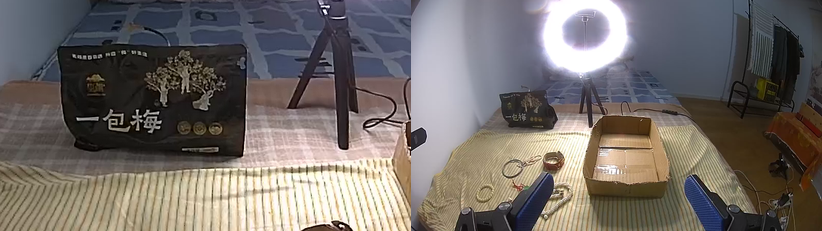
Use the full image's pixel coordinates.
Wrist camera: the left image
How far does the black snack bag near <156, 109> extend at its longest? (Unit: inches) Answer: 9.3 inches
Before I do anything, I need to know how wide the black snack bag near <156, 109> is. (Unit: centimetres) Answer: 13.5 centimetres
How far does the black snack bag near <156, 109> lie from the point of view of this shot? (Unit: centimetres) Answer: 57.4 centimetres
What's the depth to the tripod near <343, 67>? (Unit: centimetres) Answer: 59.5 centimetres
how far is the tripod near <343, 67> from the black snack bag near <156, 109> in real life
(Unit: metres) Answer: 0.260 metres
